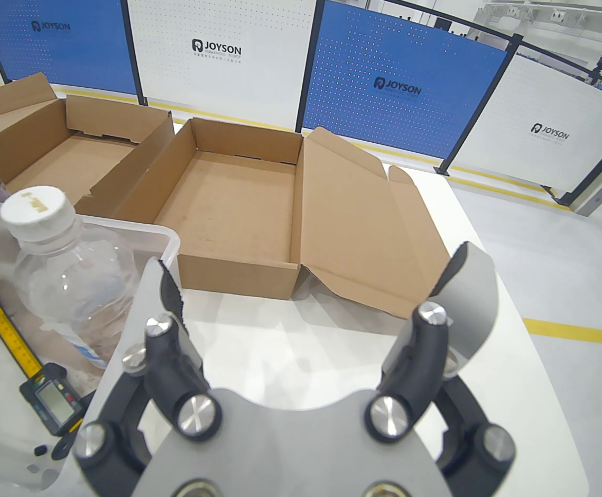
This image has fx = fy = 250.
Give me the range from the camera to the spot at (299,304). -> 31.5 cm
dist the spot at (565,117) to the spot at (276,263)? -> 308.2 cm
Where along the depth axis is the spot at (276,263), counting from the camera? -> 26.6 cm
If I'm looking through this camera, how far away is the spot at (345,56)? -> 191.0 cm
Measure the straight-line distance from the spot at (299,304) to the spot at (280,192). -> 22.2 cm
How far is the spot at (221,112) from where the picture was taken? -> 231.7 cm
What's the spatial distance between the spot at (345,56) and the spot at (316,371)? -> 233.4 cm
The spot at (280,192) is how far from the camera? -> 45.5 cm
